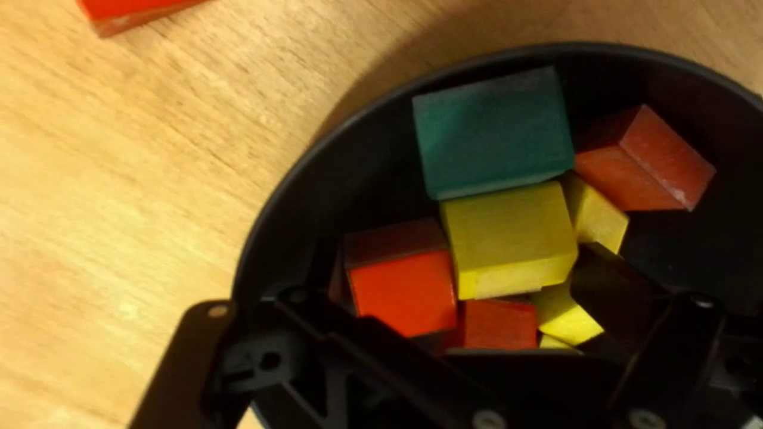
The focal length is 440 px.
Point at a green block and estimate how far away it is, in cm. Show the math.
Pixel: (491, 123)
Edges: (420, 150), (567, 119)
Size in the image = sqrt((567 - 420)**2 + (150 - 119)**2) = 150 px
Real size ~ 4.1 cm
Distance = focal length * real size / size in the image = 440 * 4.1 / 150 = 12.0 cm
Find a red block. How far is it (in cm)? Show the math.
Pixel: (499, 322)
Edges: (459, 322), (537, 326)
Size in the image = sqrt((537 - 459)**2 + (326 - 322)**2) = 78 px
Real size ~ 3.0 cm
Distance = focal length * real size / size in the image = 440 * 3.0 / 78 = 16.9 cm
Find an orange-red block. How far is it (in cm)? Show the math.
Pixel: (636, 161)
Edges: (595, 123), (688, 210)
Size in the image = sqrt((688 - 595)**2 + (210 - 123)**2) = 127 px
Real size ~ 3.8 cm
Distance = focal length * real size / size in the image = 440 * 3.8 / 127 = 13.2 cm
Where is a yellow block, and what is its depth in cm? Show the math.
Pixel: (507, 225)
Edges: (452, 252), (573, 230)
Size in the image = sqrt((573 - 452)**2 + (252 - 230)**2) = 123 px
Real size ~ 4.0 cm
Distance = focal length * real size / size in the image = 440 * 4.0 / 123 = 14.3 cm
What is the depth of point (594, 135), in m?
0.14
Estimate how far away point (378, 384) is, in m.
0.08
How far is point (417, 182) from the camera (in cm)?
16.9
